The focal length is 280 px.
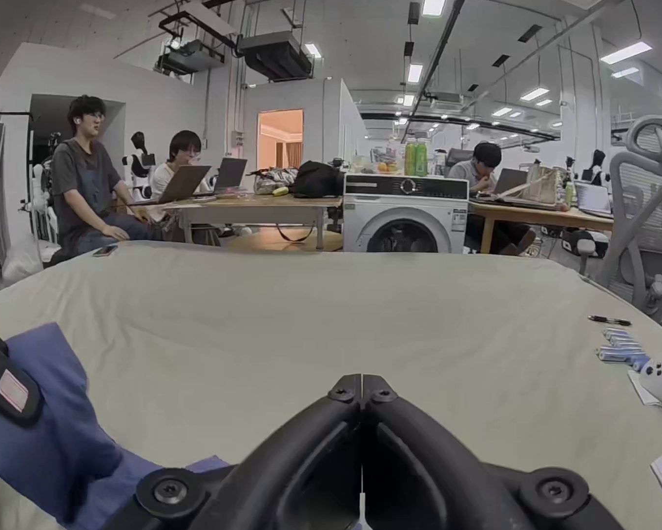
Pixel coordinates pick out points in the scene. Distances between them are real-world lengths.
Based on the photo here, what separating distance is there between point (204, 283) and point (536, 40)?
8.559m

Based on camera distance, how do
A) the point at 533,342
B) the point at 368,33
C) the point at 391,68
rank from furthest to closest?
the point at 391,68 → the point at 368,33 → the point at 533,342

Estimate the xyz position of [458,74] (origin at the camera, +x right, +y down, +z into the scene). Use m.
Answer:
(3.488, -5.421, 6.087)

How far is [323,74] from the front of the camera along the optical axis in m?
6.349

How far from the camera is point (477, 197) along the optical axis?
1.214 m

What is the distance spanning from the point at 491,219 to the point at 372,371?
1146 mm

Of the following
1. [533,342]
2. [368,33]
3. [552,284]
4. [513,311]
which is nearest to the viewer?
[533,342]

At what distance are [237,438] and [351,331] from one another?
0.270 meters

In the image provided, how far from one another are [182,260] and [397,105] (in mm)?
7674

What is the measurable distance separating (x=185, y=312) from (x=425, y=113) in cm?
823.8

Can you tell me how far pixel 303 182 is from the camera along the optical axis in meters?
1.205

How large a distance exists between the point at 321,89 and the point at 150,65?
3821mm

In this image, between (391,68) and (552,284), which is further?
(391,68)

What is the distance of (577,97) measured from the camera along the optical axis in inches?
139.46

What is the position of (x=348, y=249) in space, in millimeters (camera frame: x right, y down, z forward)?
(83, -75, 1327)

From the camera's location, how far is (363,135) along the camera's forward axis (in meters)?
7.282

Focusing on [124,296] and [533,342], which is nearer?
[533,342]

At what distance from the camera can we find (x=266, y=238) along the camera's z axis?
179.7 cm

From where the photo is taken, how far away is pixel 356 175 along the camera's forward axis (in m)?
1.225

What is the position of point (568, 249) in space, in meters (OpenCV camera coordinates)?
(3.337, -0.191, 2.956)

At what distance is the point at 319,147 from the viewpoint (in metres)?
5.828

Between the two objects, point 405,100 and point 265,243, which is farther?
point 405,100

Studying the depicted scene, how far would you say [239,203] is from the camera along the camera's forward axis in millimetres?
1113
